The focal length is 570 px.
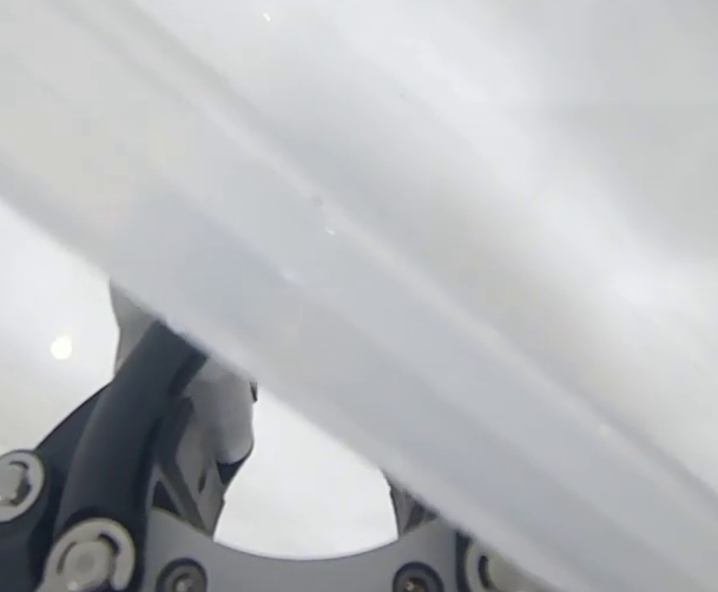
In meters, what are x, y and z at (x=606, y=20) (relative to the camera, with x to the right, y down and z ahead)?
(0.049, -0.053, 0.109)

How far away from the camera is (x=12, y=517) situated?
6.8 cm

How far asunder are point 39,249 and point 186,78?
0.069m

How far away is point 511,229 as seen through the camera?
0.138 metres

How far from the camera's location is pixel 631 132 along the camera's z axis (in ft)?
0.407

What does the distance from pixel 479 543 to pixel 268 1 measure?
98 millimetres

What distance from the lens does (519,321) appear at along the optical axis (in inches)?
6.05

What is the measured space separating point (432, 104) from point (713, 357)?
0.340 feet

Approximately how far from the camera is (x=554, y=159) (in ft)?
0.420

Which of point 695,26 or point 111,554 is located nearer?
point 111,554

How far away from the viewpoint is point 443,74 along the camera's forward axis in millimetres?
116

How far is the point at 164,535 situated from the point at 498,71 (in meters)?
0.102

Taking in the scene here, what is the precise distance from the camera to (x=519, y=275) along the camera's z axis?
0.479 ft

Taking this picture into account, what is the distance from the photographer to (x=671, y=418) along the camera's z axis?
0.174 meters

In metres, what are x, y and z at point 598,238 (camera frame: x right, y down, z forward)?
(0.056, -0.014, 0.140)

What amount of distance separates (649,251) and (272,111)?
0.310 feet

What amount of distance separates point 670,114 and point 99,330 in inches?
6.04

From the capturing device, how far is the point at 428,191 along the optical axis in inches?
5.19

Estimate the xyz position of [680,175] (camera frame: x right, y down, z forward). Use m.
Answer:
(0.070, -0.027, 0.130)
